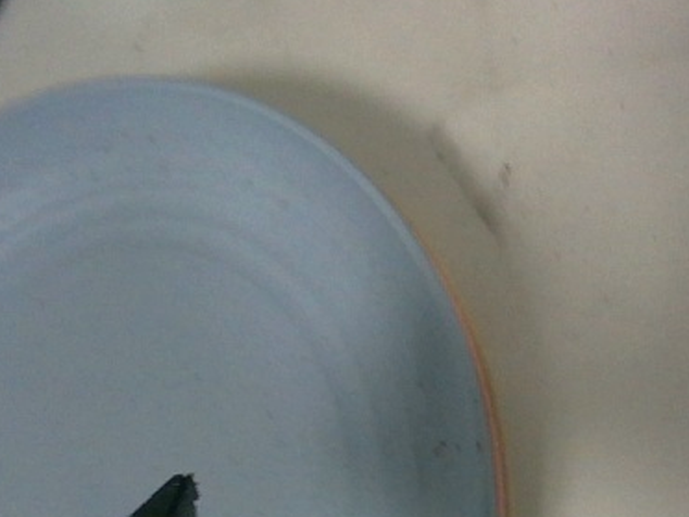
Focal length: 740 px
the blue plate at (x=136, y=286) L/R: left
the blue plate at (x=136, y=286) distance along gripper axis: 12.2 centimetres
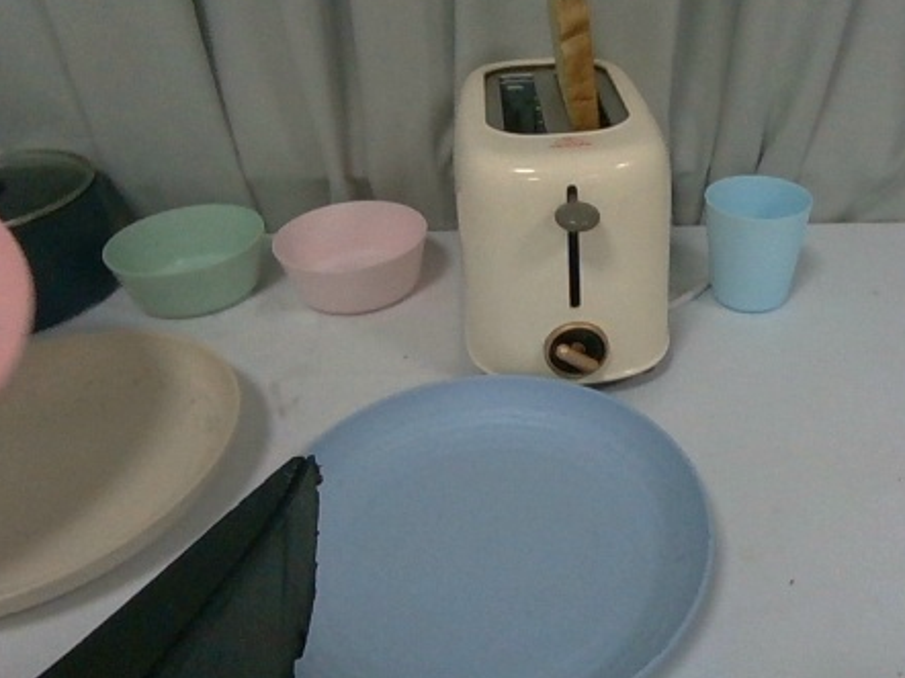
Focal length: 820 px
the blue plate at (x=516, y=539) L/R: left
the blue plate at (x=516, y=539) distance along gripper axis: 21.9 centimetres
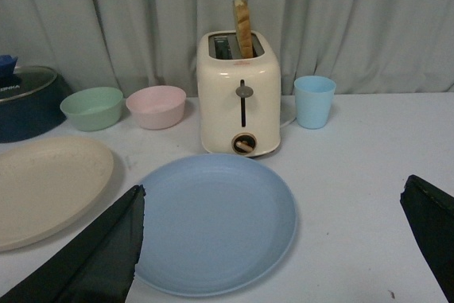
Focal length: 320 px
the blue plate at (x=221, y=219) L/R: left
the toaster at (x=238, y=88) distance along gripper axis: 32.8 centimetres
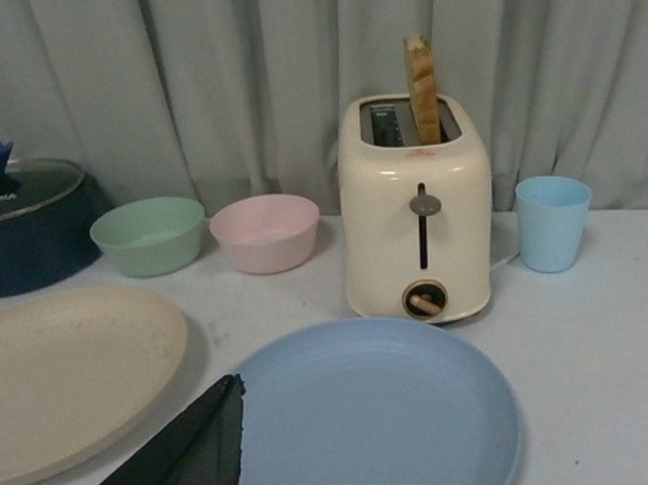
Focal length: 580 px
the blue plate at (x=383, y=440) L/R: left
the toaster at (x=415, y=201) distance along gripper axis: 32.7 centimetres
